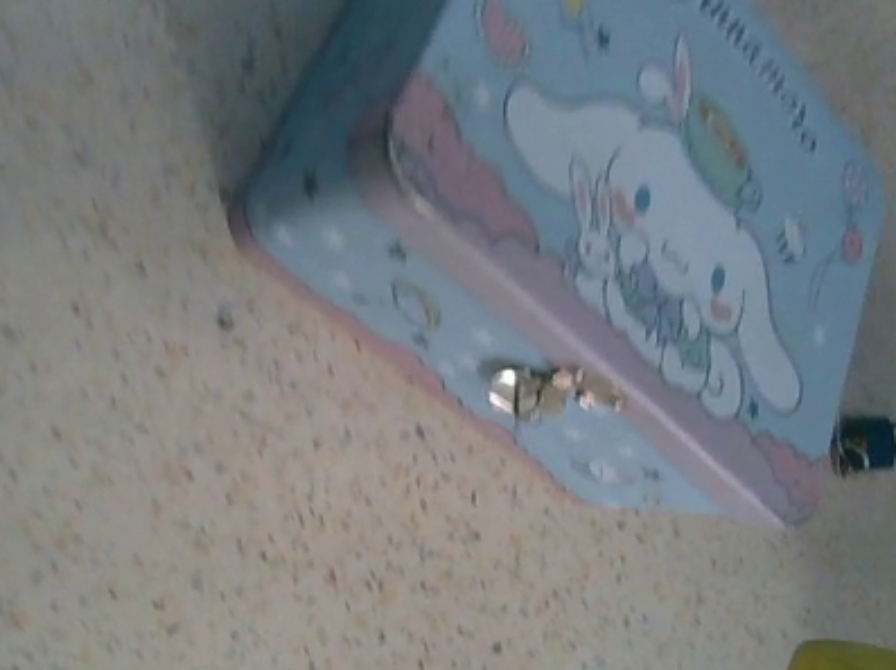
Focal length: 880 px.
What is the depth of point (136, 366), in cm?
22.0
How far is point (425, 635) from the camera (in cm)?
26.3
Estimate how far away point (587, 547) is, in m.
0.304
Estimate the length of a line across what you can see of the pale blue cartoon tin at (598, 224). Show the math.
Physical size ≈ 14.2 cm
Edges: (457, 407), (759, 18)
Apparent size = sqrt((759 - 457)^2 + (407 - 18)^2) = 492 px
